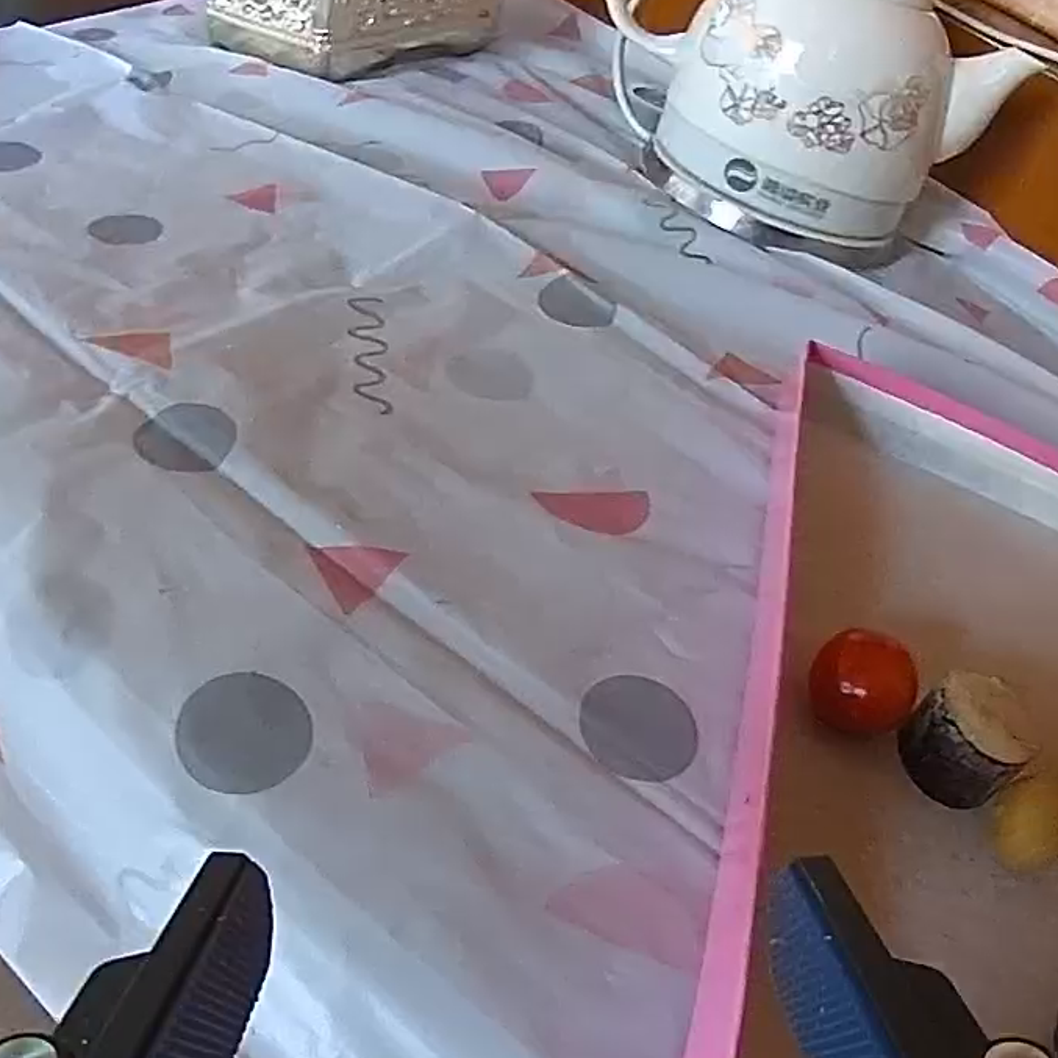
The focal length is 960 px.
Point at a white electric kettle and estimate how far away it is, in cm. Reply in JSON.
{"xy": [814, 100], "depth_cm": 40.3}
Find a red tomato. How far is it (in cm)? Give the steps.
Pixel: (866, 686)
Opposite edges: (863, 630), (863, 733)
Apparent span = 733 − 630 = 103 px
True span ≈ 2.7 cm
Depth = focal length × true span ÷ apparent span = 960 × 2.7 ÷ 103 = 25.2 cm
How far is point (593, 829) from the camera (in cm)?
21.2
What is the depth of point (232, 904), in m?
0.100
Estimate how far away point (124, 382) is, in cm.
27.7
